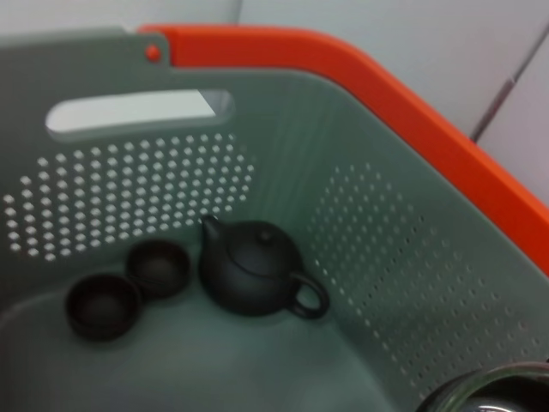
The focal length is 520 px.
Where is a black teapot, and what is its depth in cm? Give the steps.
Position in the image: (250, 268)
Endpoints: (262, 314), (267, 223)
Apparent size = sqrt((267 - 262)^2 + (314 - 223)^2) = 91 px
Real size ≈ 7.1 cm
Depth = focal length * real size / apparent size = 520 * 7.1 / 91 = 40.6 cm
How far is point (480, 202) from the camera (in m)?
0.287
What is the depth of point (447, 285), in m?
0.316
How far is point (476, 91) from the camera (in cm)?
36.5
